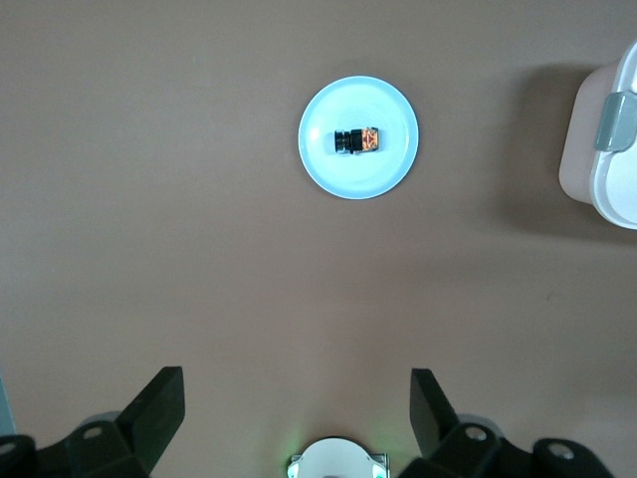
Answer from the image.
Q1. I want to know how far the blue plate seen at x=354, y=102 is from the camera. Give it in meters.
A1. roughly 0.597 meters

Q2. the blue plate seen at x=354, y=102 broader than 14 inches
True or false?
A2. false

